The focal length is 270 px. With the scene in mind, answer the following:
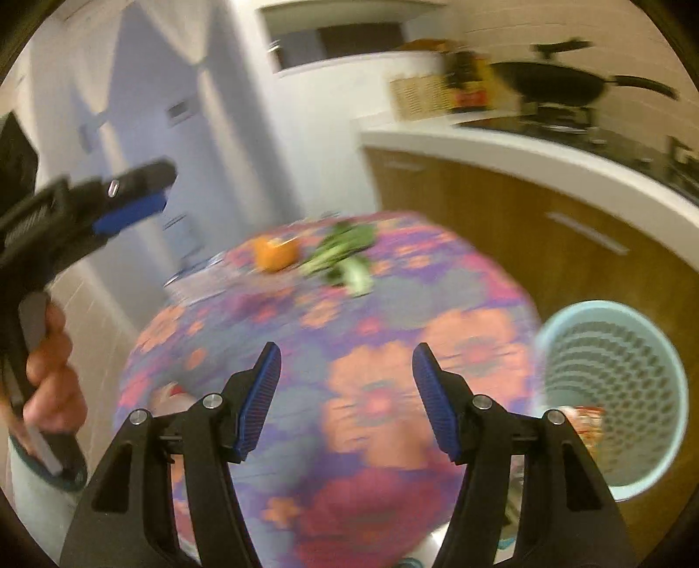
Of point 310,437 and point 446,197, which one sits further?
point 446,197

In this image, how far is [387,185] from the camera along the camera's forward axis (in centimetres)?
78.1

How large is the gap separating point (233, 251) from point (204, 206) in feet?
5.615

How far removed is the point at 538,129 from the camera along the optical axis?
37.9 cm

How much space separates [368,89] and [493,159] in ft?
1.799

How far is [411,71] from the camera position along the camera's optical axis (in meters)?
0.702

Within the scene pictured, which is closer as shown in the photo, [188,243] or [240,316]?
[240,316]

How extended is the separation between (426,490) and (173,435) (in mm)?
163

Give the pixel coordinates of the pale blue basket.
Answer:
(612, 393)

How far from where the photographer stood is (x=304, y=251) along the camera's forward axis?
0.445 m

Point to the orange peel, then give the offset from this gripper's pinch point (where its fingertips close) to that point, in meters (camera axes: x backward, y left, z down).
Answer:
(276, 254), offset (-0.267, 0.110, -0.082)

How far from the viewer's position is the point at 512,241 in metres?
0.440

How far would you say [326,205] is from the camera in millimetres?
836

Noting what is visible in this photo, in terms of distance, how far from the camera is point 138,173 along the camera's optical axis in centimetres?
10.1

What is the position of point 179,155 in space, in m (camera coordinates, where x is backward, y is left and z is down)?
(-1.596, 1.301, -0.988)

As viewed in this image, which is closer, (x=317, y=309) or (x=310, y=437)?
(x=310, y=437)

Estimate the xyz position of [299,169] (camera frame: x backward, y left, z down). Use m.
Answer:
(-0.740, 0.145, -0.338)

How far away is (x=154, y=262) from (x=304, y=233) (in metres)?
0.867

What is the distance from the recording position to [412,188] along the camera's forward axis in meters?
0.672
